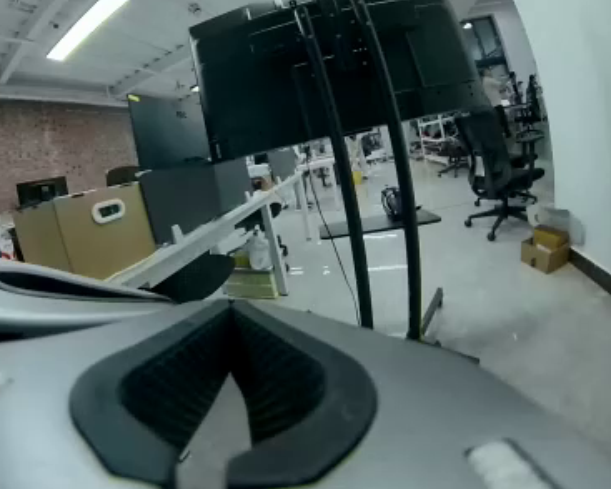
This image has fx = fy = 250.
From this vantage point, how far off is the point at [317, 246]?
Roughly 2.54 meters.

Length of the straight line joining the point at [380, 80] and the point at [352, 295]?
1.27 meters or so.

Find the distance between the point at [405, 276] and the camera.
The point at [405, 276] sits about 1.78 meters away.

Which is the far one, the point at [377, 243] or the point at [172, 255]?
I'd go with the point at [377, 243].

